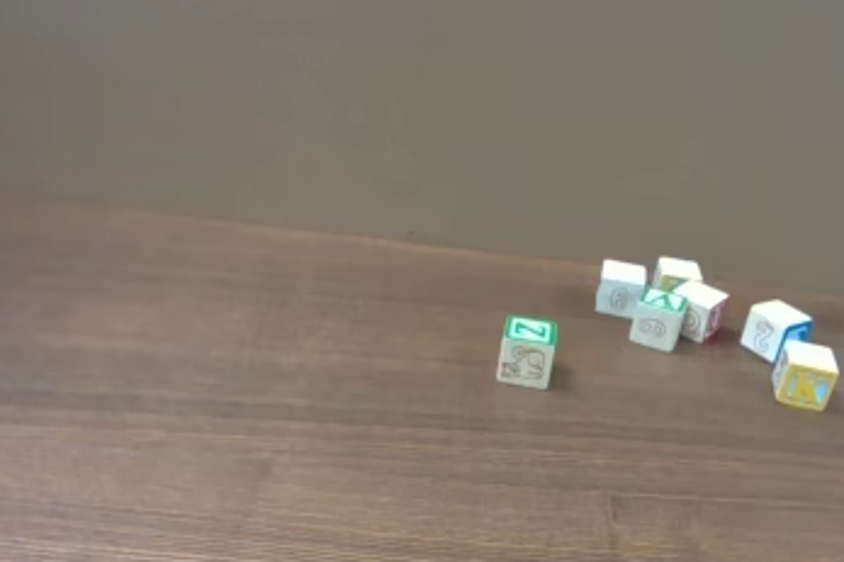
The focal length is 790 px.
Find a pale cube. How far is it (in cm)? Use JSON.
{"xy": [531, 334], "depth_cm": 45.6}
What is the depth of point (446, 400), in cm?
43.6
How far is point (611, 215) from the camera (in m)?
0.620
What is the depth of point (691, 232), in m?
0.629
